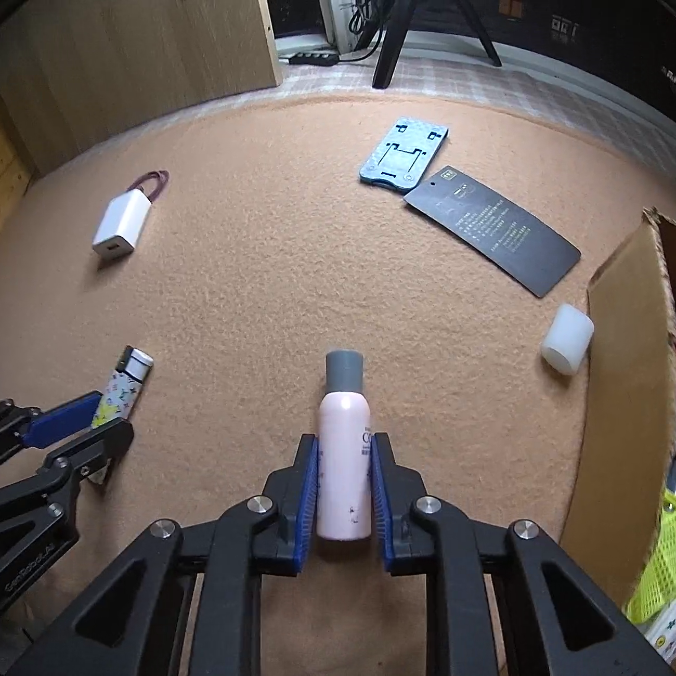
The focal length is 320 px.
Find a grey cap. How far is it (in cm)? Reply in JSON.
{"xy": [343, 453], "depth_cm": 10.6}
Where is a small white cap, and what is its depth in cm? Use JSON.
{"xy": [566, 339], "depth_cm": 12.0}
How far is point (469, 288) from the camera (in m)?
0.146
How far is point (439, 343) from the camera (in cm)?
14.0
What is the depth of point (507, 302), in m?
0.141
